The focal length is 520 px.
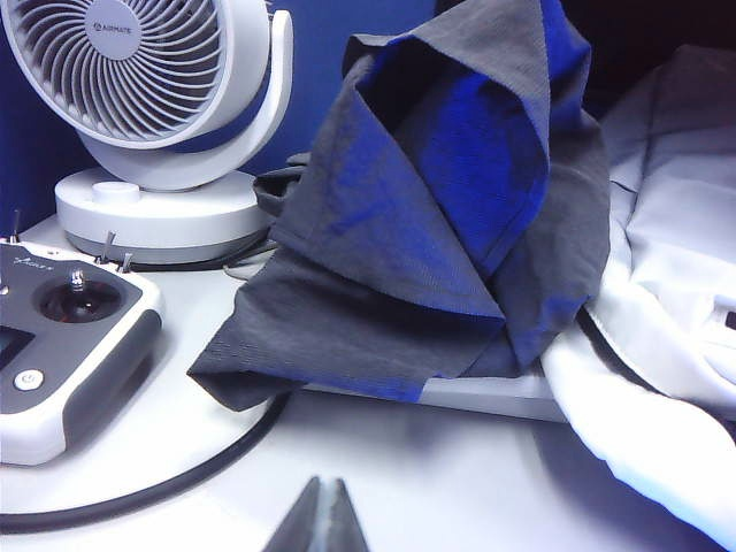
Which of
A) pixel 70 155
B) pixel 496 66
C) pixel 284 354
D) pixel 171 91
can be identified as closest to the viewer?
pixel 496 66

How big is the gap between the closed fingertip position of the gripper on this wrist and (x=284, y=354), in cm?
18.7

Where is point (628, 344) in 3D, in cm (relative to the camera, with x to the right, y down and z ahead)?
(13.6, 3.6, 28.5)

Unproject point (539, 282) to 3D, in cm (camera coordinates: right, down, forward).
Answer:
(8.8, 0.3, 28.5)

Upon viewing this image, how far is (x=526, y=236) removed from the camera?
0.299 m

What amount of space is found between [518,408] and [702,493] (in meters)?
0.113

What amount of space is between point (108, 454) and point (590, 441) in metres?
0.256

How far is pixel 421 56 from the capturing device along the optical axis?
0.274 metres

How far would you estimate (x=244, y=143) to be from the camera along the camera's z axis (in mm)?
507

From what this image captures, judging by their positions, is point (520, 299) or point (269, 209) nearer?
point (520, 299)

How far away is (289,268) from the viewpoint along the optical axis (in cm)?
30.6

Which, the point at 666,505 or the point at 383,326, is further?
the point at 383,326

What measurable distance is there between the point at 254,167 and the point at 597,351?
0.571 metres

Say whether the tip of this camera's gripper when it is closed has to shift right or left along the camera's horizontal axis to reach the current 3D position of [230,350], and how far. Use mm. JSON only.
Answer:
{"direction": "left", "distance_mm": 71}

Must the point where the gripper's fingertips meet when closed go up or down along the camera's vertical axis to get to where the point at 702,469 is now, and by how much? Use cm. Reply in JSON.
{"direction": "down", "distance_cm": 5.1}

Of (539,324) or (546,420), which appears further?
(546,420)

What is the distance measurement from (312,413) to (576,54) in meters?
0.267

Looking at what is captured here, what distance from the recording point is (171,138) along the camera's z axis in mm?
454

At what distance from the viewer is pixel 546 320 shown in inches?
11.20

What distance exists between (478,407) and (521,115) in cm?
18.1

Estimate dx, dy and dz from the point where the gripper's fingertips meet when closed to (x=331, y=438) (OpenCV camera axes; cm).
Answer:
(-1.9, 6.2, 22.8)

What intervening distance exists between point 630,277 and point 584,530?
0.146 metres

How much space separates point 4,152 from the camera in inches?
18.78

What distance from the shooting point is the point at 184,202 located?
488mm

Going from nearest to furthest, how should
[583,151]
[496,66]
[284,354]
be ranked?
[496,66] → [284,354] → [583,151]

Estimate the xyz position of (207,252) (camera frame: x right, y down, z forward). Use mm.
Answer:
(-159, -23, 489)

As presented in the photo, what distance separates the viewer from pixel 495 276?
298 mm
